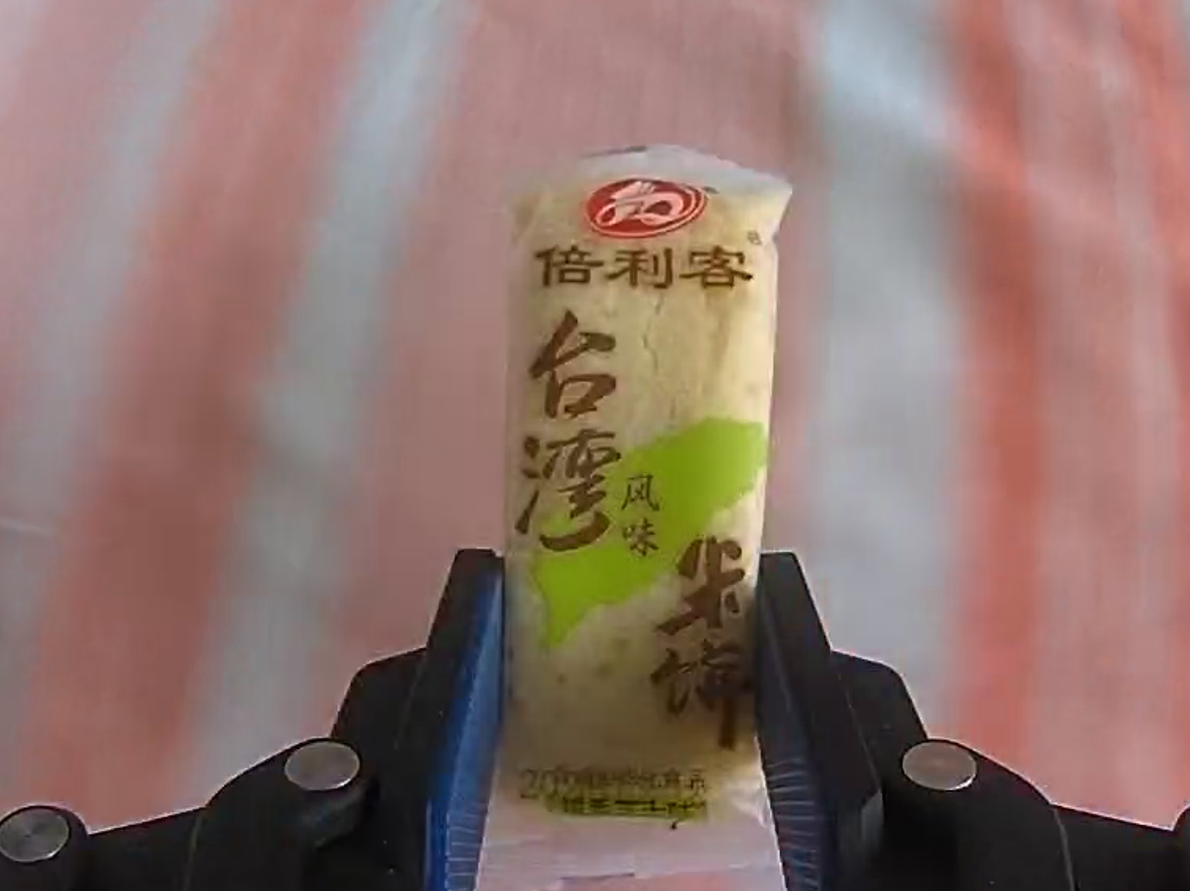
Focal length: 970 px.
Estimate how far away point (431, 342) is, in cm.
17.1
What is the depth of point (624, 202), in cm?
11.1
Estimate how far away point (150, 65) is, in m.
0.24
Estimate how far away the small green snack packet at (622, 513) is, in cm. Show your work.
True size ≈ 2.9 cm
Edge pixels: (507, 509), (760, 518)
Size in pixels = √((760 − 507)² + (518 − 509)²) = 253 px
Depth = focal length × true size ÷ size in pixels = 970 × 2.9 ÷ 253 = 11.1 cm
